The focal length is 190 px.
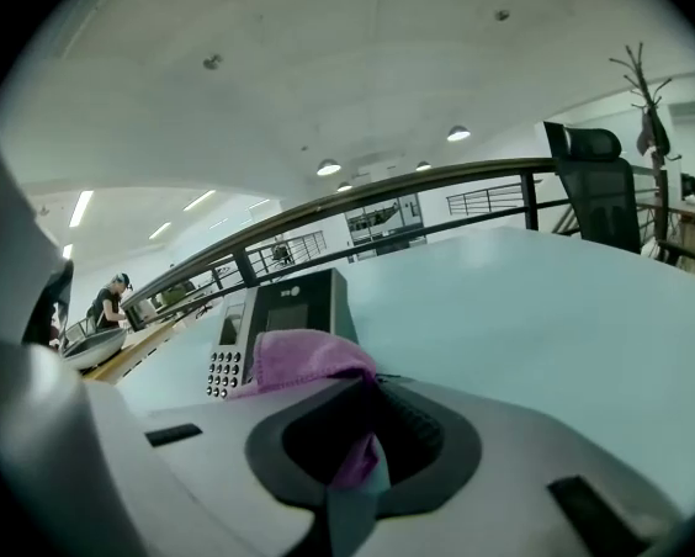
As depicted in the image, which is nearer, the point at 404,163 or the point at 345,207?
the point at 345,207

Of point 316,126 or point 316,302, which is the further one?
point 316,126

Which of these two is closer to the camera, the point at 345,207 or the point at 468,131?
the point at 345,207

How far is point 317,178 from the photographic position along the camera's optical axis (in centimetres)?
551.5

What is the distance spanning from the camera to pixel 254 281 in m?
0.868

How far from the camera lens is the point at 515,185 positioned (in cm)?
298.6

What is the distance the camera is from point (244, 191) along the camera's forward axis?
11.089 feet

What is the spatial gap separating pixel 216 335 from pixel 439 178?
2.673ft

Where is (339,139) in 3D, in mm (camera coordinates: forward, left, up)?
(4002, 263, 3410)

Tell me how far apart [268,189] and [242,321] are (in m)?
4.729

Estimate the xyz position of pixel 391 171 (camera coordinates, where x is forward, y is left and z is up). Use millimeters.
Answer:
(5565, -1384, 3543)

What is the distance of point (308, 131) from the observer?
11.192 feet

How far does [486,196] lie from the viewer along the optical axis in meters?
4.185

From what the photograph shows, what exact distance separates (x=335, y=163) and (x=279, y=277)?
363.3 cm

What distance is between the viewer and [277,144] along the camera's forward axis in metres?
3.432

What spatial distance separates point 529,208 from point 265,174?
4.523 m

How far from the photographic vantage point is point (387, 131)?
399.4cm

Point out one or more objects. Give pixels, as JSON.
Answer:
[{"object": "black office chair", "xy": [603, 190]}, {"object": "cloth", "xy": [302, 350]}]
